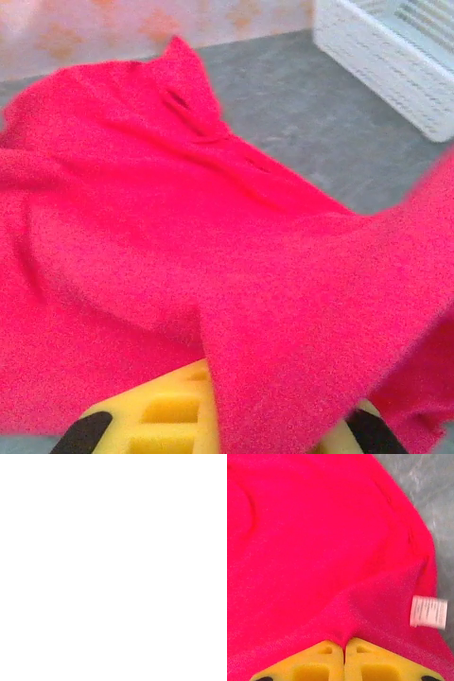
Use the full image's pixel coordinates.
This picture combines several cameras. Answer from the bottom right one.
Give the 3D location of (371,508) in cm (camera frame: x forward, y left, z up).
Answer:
(31.0, -4.1, 7.6)

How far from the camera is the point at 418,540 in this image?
29.0cm

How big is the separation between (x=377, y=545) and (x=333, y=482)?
0.355ft

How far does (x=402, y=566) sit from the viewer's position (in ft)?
0.952

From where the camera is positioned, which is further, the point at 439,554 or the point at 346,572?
the point at 346,572

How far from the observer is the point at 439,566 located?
0.289 meters

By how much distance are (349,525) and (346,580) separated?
7.4 cm

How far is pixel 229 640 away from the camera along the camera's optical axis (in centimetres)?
36.9

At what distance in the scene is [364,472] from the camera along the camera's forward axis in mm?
314

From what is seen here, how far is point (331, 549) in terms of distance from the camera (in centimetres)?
32.8

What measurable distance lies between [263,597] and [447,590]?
0.253 m

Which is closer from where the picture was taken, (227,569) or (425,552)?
(425,552)

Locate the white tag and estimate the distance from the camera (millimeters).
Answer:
(428,611), 277 millimeters

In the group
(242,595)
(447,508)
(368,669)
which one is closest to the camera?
(368,669)

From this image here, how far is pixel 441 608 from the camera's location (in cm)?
27.6

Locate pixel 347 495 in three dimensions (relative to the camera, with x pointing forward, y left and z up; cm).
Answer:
(32.2, -1.0, 9.7)

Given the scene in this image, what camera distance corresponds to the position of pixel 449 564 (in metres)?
0.285

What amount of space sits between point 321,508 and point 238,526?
0.146 meters
